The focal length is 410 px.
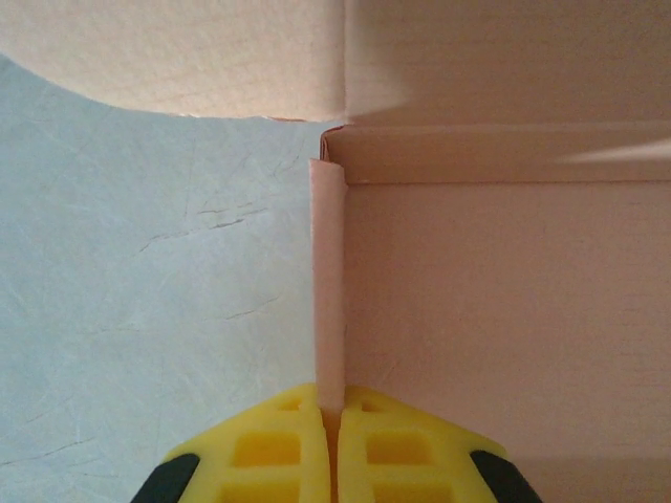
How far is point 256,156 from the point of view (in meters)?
0.120

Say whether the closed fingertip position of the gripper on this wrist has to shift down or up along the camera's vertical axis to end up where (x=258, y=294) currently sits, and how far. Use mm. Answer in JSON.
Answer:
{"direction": "up", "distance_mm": 23}

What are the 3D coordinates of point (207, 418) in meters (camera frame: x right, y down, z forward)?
(-0.037, 0.051, 0.125)

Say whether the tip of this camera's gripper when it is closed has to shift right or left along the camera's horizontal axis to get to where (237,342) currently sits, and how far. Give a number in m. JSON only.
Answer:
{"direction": "left", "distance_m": 0.028}

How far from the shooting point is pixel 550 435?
11.6cm

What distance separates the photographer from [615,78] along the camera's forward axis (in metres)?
0.107

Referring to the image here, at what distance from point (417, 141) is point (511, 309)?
53 millimetres

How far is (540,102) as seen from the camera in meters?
0.107

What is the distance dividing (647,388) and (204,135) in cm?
14.5

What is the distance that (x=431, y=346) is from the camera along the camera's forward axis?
4.53 inches

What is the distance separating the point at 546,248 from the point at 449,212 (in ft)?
0.094

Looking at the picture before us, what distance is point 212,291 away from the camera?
123 millimetres

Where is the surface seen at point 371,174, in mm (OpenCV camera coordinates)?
(11, -21, 111)

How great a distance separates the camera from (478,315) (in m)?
0.114

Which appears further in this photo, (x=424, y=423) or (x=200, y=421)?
(x=200, y=421)

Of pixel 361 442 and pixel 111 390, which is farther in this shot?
pixel 111 390

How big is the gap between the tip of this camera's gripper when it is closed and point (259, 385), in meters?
0.039

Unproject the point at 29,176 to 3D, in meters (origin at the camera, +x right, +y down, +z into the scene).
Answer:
(-0.089, -0.023, 0.121)

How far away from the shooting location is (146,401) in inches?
4.93

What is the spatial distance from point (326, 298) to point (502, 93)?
2.84 inches

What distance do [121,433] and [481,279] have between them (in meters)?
0.118

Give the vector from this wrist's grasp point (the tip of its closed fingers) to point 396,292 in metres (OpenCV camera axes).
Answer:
(0.018, -0.024, 0.021)

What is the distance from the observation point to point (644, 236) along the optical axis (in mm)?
112

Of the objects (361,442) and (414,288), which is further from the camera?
(414,288)
